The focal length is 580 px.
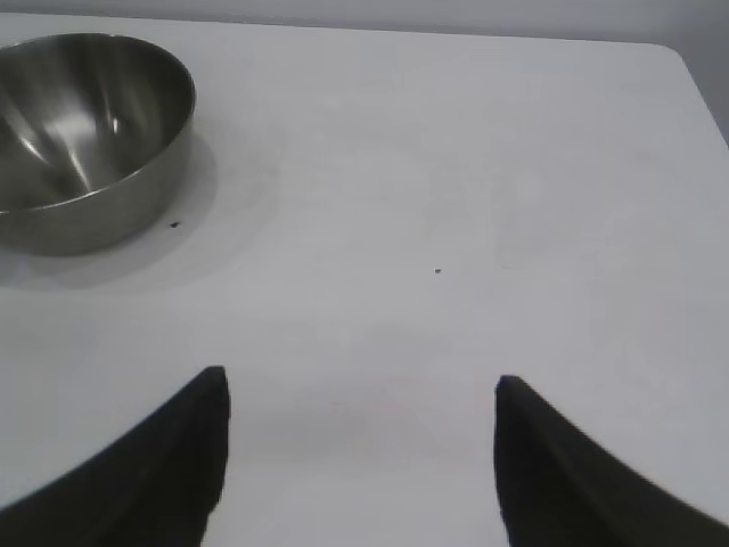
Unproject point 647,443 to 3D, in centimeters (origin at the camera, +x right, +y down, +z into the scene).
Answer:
(15.6, 10.2, 32.9)

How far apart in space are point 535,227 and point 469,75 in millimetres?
193

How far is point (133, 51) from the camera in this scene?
430 millimetres

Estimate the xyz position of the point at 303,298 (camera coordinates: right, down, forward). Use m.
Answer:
(-0.043, 0.024, 0.384)

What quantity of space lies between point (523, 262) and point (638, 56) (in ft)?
0.979

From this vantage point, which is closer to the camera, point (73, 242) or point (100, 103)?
point (73, 242)

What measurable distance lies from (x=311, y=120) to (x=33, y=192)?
0.220 m

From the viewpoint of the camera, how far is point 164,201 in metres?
0.408

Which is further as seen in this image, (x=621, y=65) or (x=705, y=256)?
(x=621, y=65)

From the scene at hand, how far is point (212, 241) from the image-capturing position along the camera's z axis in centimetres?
41.5

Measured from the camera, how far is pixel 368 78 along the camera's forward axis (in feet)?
1.774

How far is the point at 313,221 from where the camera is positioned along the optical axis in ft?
1.397

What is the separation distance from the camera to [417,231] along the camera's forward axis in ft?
1.380

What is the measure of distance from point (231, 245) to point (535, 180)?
0.236 metres

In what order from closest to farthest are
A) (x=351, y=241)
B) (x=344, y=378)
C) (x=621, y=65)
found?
(x=344, y=378) → (x=351, y=241) → (x=621, y=65)

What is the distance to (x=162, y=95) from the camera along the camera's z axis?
43.1 cm

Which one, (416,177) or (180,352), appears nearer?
(180,352)

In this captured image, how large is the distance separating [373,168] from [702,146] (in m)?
0.271

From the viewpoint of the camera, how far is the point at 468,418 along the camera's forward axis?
336 mm

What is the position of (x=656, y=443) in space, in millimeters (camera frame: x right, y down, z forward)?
(161, 102, 329)

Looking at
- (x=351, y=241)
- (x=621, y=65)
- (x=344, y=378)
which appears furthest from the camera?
(x=621, y=65)

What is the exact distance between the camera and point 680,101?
52.2cm

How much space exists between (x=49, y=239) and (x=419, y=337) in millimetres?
239
